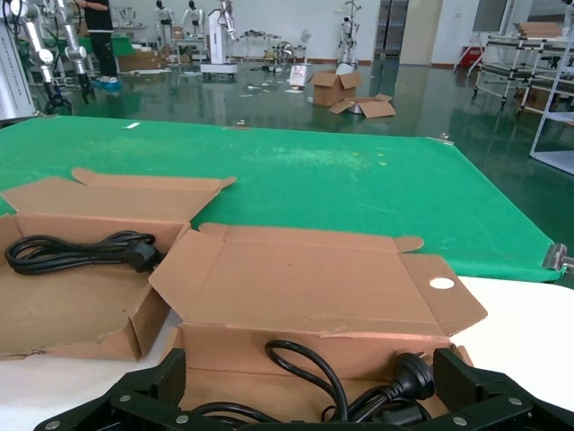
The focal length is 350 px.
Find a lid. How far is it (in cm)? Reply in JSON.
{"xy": [280, 278], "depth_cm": 38.2}
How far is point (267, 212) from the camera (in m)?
0.556
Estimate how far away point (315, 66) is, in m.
5.432
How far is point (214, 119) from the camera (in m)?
3.371
